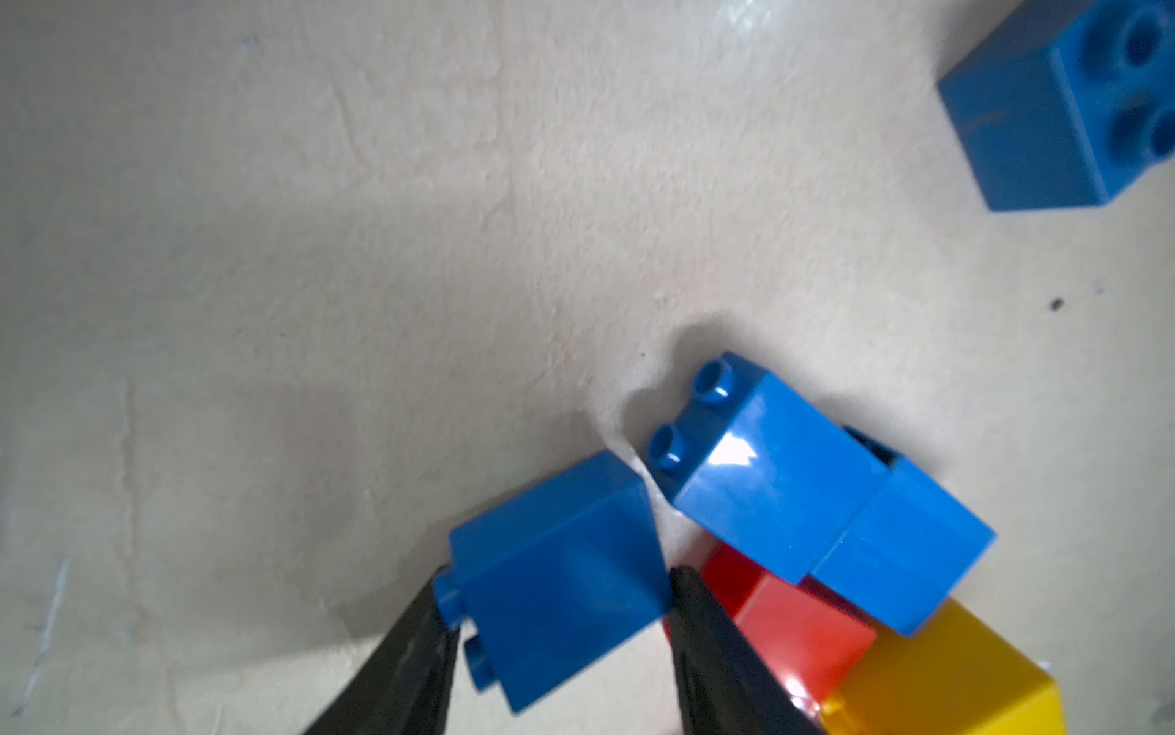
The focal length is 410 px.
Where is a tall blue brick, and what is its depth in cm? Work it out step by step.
Pixel: (557, 577)
Edges: (476, 625), (655, 531)
Size in pixels = √((655 - 476)² + (625 - 531)²) = 202 px
Real size ≈ 3.8 cm
Distance from the camera = focal length × real size / size in pixels = 410 × 3.8 / 202 = 7.7 cm
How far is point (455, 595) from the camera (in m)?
0.08
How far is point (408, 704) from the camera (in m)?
0.07
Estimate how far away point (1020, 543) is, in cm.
12.0
